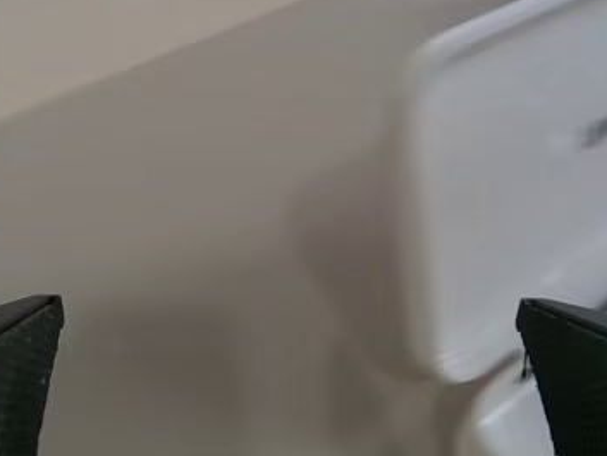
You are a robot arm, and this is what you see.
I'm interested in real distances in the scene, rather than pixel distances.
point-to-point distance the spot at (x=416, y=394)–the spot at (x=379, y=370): 1.3 centimeters.
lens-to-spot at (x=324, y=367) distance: 20.1 centimeters.
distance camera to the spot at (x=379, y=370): 20.1 centimeters.
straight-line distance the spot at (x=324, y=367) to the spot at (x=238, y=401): 2.8 centimeters.
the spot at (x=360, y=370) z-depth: 20.1 centimeters.
